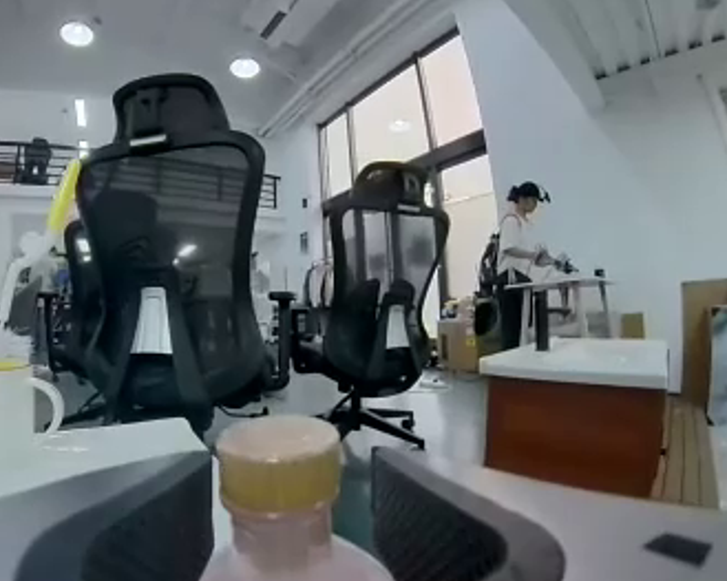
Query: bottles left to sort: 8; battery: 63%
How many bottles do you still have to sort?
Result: 8 bottles.
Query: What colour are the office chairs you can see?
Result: The office chairs are black.
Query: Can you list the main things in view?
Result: Two office chairs, a capped bottle, a mug, a person, tables, windows and ceiling lights.
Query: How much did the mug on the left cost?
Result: I can't tell its price from the image.
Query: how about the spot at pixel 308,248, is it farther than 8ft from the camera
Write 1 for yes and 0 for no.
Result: 1
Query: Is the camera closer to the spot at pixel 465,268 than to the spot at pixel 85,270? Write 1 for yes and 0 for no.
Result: 0
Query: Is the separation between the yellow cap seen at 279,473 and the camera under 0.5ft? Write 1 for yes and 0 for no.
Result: 1
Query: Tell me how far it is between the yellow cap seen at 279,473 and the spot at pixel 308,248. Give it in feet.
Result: about 18.9ft
